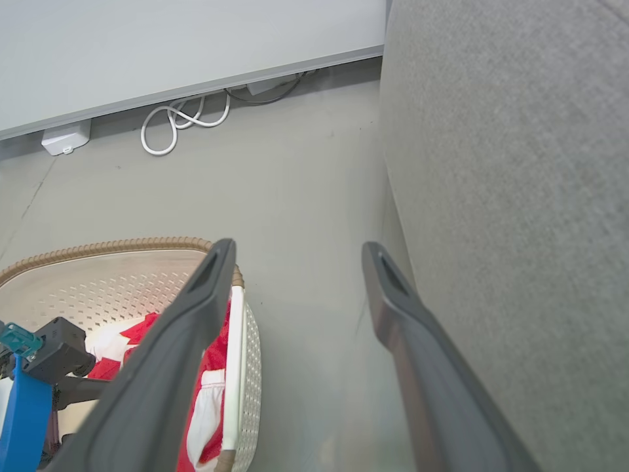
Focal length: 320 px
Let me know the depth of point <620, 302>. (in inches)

3.5 in

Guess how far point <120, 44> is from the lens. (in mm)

519 mm

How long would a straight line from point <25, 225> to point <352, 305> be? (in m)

0.624 m

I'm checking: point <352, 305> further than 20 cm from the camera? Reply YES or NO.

YES

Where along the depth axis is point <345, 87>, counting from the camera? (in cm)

66.2 cm

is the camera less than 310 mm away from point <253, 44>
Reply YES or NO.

NO

